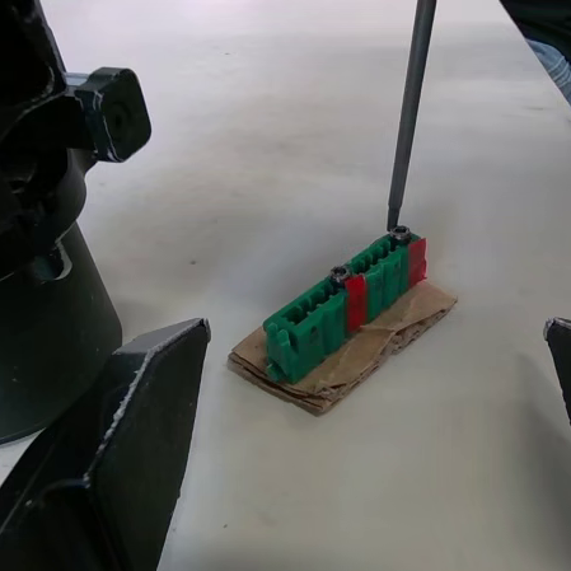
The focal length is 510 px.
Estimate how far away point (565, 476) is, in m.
0.095
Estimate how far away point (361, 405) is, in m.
0.107
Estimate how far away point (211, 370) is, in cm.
11.4
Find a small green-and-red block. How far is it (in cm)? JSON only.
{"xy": [309, 330], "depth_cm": 10.5}
